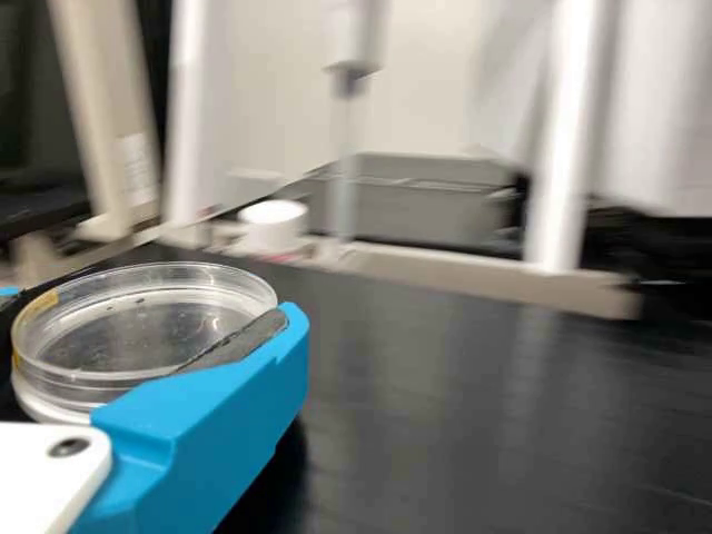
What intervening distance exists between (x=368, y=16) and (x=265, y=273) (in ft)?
0.591

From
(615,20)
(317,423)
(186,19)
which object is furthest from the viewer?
(186,19)

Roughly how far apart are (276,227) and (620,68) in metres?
0.239

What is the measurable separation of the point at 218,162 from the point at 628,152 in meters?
0.337

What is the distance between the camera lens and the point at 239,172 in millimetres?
507

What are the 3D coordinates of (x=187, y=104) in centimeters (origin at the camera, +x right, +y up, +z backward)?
(-13.9, 13.4, -41.7)

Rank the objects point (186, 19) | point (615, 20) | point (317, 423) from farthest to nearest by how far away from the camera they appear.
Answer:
1. point (186, 19)
2. point (615, 20)
3. point (317, 423)

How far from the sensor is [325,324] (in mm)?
260

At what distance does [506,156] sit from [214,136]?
0.868 feet

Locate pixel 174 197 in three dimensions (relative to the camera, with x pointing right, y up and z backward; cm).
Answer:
(-15.6, 5.9, -43.4)

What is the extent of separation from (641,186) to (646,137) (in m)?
0.026

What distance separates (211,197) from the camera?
1.537ft

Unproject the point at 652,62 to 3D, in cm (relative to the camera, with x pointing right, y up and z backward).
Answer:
(15.8, 10.8, -26.7)

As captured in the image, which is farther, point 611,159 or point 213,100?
point 213,100

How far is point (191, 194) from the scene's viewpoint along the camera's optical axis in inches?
17.29

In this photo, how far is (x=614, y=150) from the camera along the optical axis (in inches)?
11.89

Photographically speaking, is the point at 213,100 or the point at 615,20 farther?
the point at 213,100

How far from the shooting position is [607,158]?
0.308m

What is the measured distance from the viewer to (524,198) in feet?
1.875

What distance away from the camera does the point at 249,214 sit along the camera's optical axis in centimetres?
38.0

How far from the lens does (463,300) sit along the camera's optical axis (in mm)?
289

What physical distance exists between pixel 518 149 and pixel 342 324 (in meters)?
0.258
